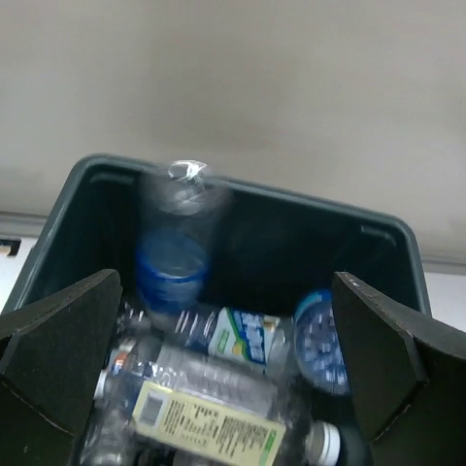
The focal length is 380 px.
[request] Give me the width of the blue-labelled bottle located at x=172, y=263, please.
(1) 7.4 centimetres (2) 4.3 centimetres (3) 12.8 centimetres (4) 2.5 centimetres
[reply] 1
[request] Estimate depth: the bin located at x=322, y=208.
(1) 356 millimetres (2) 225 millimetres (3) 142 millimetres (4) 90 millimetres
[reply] 1
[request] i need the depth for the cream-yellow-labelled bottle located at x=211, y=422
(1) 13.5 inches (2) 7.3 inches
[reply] 1
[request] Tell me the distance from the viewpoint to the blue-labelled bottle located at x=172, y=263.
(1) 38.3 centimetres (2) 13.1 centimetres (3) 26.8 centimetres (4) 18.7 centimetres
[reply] 1
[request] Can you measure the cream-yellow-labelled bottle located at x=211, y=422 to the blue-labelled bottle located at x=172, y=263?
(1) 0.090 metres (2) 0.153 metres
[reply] 2
